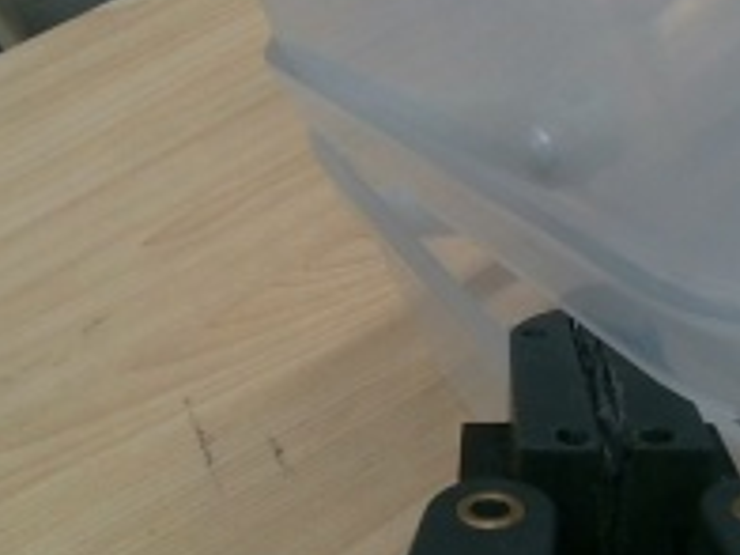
### Who's closer to the camera, the surface at [466, 405] or the surface at [235, 77]? Use a full sentence.
Between the surface at [466, 405] and the surface at [235, 77], the one more in the foreground is the surface at [466, 405].

### Who's closer to the camera, the surface at [258, 488] or the surface at [262, 175]? Use a full sentence.
Between the surface at [258, 488] and the surface at [262, 175], the one more in the foreground is the surface at [258, 488].

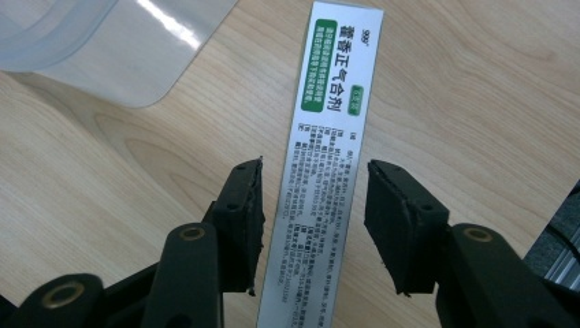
### Who's closer to the camera, the surface at [311, 228] or the surface at [71, 152]? Use a full sentence.
Between the surface at [311, 228] and the surface at [71, 152], the one more in the foreground is the surface at [311, 228].

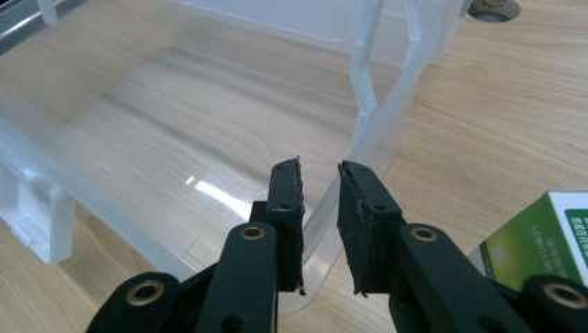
### Who's closer to the camera, the surface at [40, 125] or the surface at [280, 310]? Use a full sentence.
Between the surface at [40, 125] and the surface at [280, 310], the one more in the foreground is the surface at [280, 310].

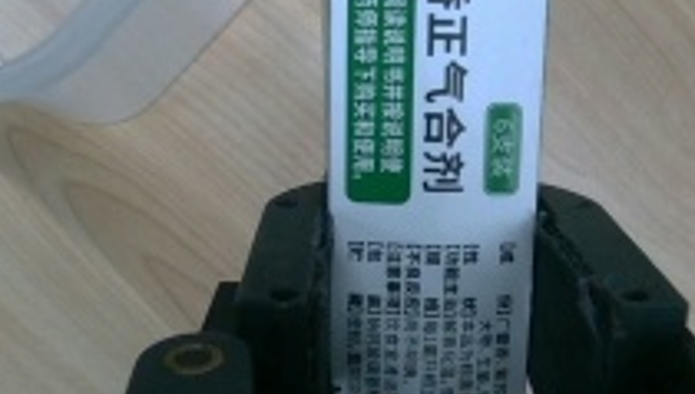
### Who's closer to the camera, the surface at [147, 233] or the surface at [620, 283]? Use a full sentence.
Between the surface at [147, 233] and the surface at [620, 283], the one more in the foreground is the surface at [620, 283].

